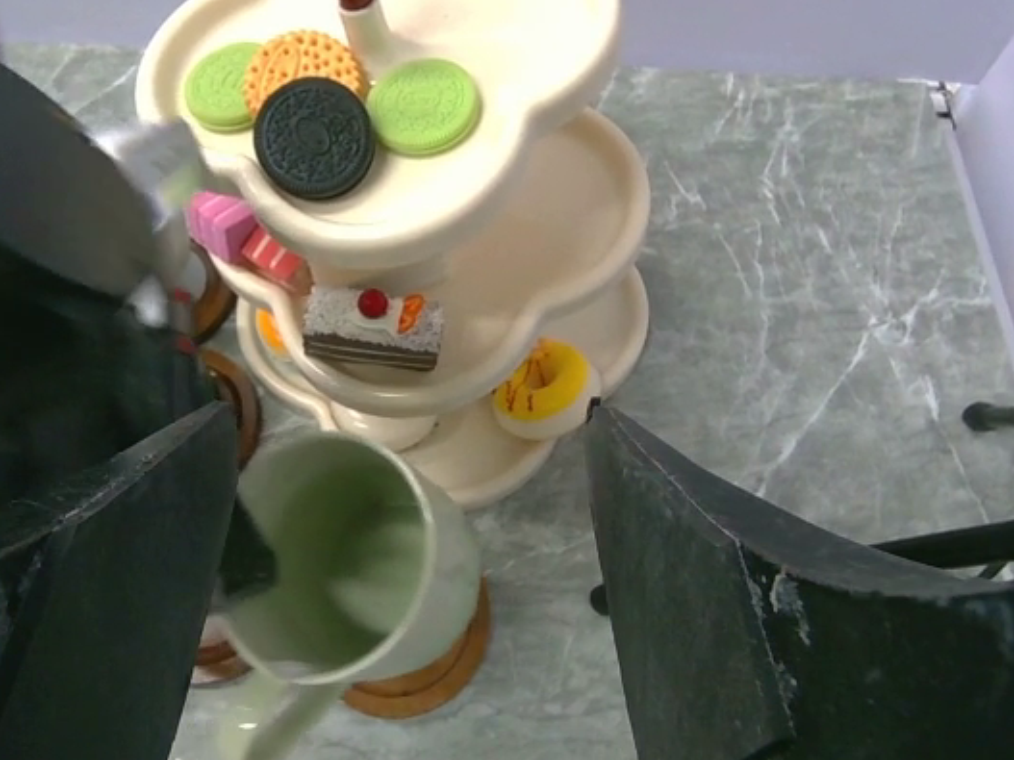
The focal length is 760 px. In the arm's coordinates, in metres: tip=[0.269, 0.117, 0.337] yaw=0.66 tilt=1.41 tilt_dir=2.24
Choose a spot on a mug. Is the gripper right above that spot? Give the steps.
Mug: pixel (372, 599)
Where the gripper would land: (452, 581)
Error right in the image ≈ -0.038 m
Error up in the image ≈ 0.004 m
Image right, in the arm's axes = (cos(yaw), sin(yaw)) = (cos(0.66), sin(0.66)) = (0.790, 0.613)
Image up, in the arm's axes = (-sin(yaw), cos(yaw)) = (-0.613, 0.790)
Move = error right * image right + error up * image up = -0.038 * (0.790, 0.613) + 0.004 * (-0.613, 0.790) = (-0.032, -0.020) m
Goal = tip + move = (0.269, 0.117) + (-0.032, -0.020) = (0.237, 0.097) m
Distance to move = sqrt((-0.032)^2 + (-0.020)^2) = 0.038 m
Lined up (within 0.02 m)? 0.038 >= 0.02, so no
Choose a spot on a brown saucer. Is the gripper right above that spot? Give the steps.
Brown saucer: pixel (410, 695)
Where the gripper would land: (452, 581)
Error right in the image ≈ -0.032 m
Error up in the image ≈ -0.025 m
Image right, in the arm's axes = (cos(yaw), sin(yaw)) = (cos(0.66), sin(0.66)) = (0.790, 0.613)
Image up, in the arm's axes = (-sin(yaw), cos(yaw)) = (-0.613, 0.790)
Move = error right * image right + error up * image up = -0.032 * (0.790, 0.613) + (-0.025) * (-0.613, 0.790) = (-0.010, -0.039) m
Goal = tip + move = (0.269, 0.117) + (-0.010, -0.039) = (0.259, 0.078) m
Distance to move = sqrt((-0.010)^2 + (-0.039)^2) = 0.040 m
Lined up (within 0.02 m)? 0.040 >= 0.02, so no
